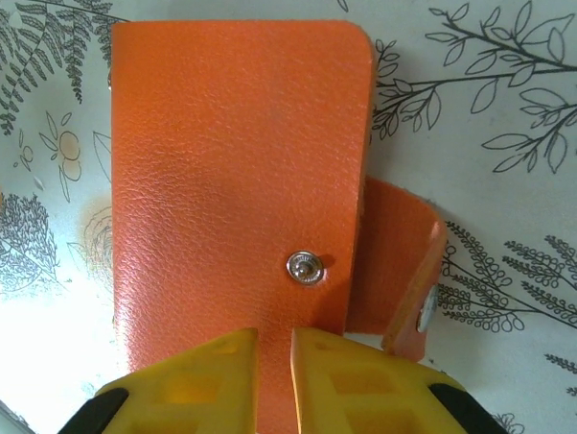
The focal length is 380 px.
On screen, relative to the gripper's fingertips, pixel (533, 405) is lower.
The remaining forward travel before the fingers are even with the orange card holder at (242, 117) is 14 mm.
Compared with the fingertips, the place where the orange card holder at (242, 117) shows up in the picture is higher.
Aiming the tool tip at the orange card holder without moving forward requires 8 mm to the left and 54 mm up.
